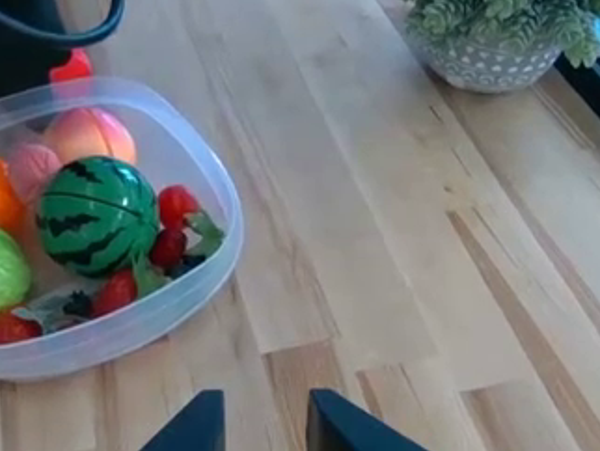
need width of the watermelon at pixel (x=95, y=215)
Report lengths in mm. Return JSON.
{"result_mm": 56}
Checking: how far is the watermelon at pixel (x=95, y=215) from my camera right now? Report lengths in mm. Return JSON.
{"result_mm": 281}
